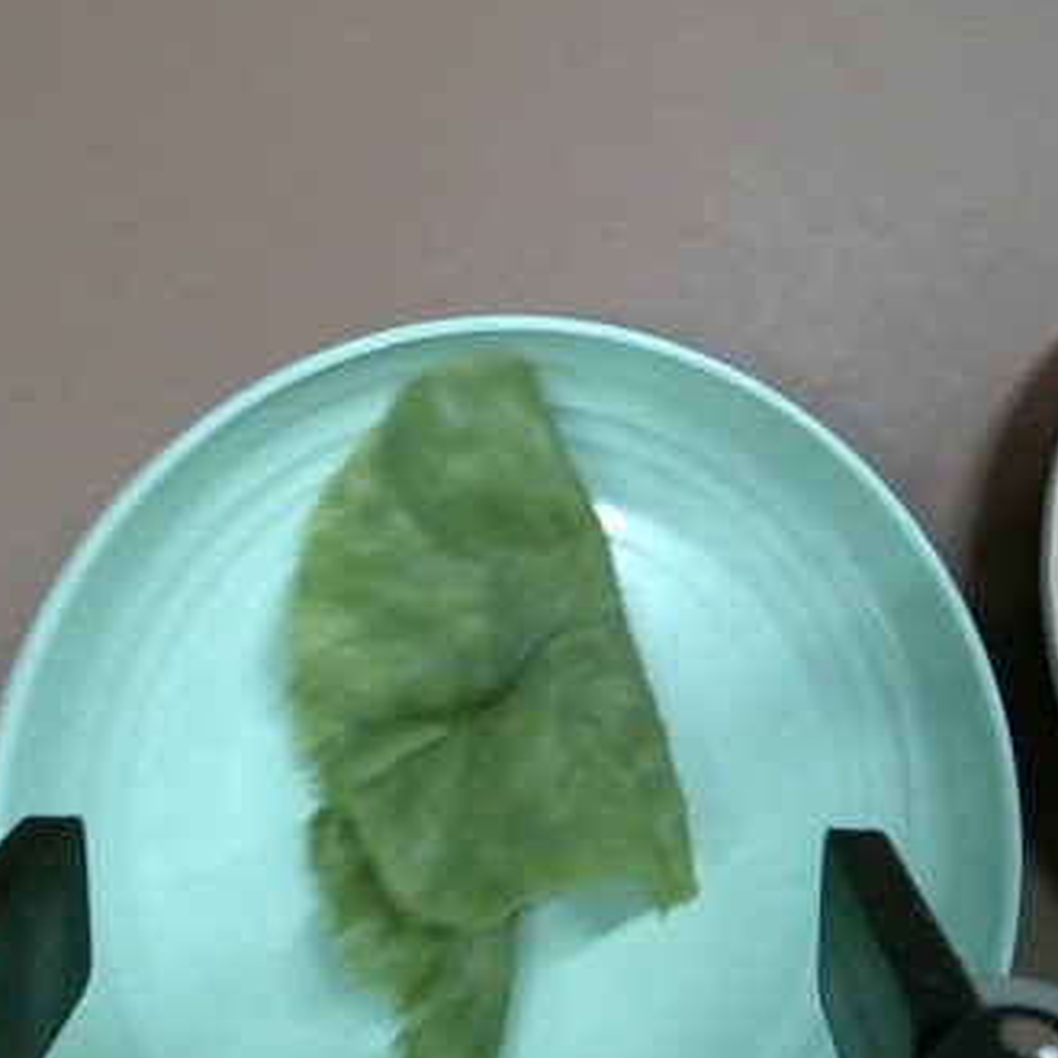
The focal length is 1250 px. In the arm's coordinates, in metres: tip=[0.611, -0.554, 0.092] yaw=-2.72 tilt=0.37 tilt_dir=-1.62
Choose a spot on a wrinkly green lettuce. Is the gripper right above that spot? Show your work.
Wrinkly green lettuce: at (471, 699)
Where the gripper would land: (418, 840)
Offset right in the picture ≈ 0.011 m
Offset up in the picture ≈ 0.026 m
Picture right, in the arm's axes = (cos(yaw), sin(yaw)) = (cos(-2.72), sin(-2.72)) = (-0.912, -0.409)
Picture up, in the arm's axes = (-sin(yaw), cos(yaw)) = (0.409, -0.912)
Move = offset right * picture right + offset up * picture up = 0.011 * (-0.912, -0.409) + 0.026 * (0.409, -0.912) = (0.001, -0.028) m
Goal = tip + move = (0.611, -0.554) + (0.001, -0.028) = (0.612, -0.582) m
Distance to move = sqrt(0.001^2 + (-0.028)^2) = 0.028 m
Lined up (within 0.02 m)? 0.028 >= 0.02, so no
